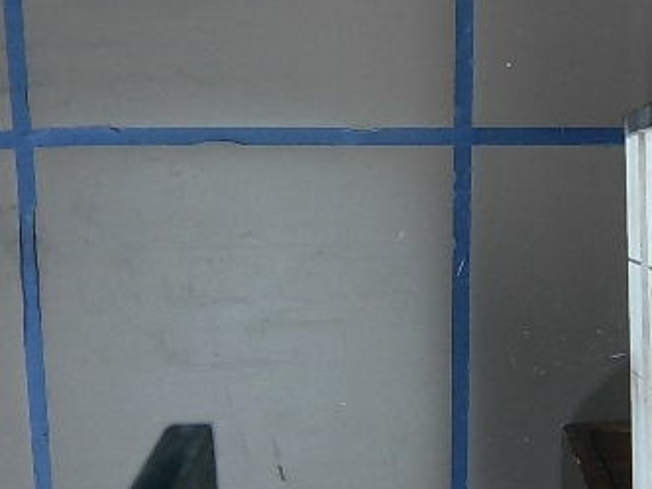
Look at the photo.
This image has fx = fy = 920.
The straight-line distance between the surface at (266, 399) and the surface at (442, 436) is 102 mm.
In camera coordinates, the surface at (611, 344) has a depth of 502 mm.
In camera coordinates, the surface at (442, 436) has a depth of 521 mm.
The surface at (489, 438) appears at a camera distance of 518 mm.
